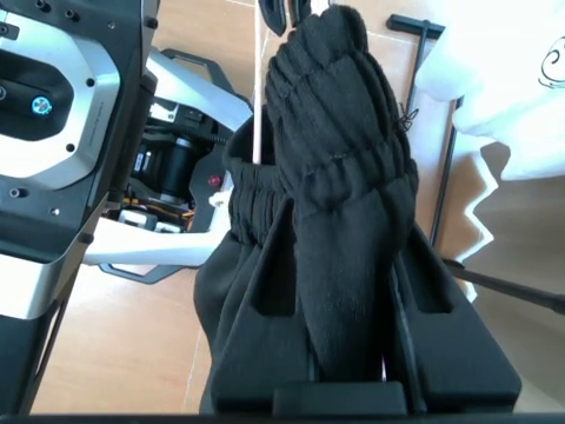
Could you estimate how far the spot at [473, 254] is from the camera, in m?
1.220 meters
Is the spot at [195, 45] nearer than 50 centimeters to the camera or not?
no
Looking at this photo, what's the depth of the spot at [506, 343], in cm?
95.1 centimeters
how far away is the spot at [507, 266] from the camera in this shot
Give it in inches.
40.1 inches
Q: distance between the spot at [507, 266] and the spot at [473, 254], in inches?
7.9 inches
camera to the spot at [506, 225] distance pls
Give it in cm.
108.4 centimeters
